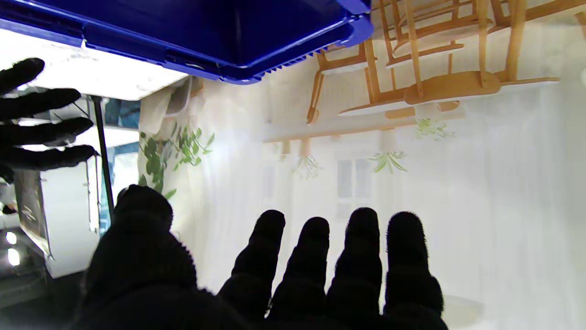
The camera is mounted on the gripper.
> Give me the depth of the surface at column 322, row 19.
9.6 in
> Give me the depth of the surface at column 520, row 35.
18.7 in
> The surface at column 408, row 170 or the surface at column 247, row 30: which one is farther away from the camera?
the surface at column 408, row 170
> Measure the straight-line distance from the surface at column 247, row 30 to the surface at column 408, row 170.
16.7 in
> the depth at the surface at column 84, row 125?
11.8 in
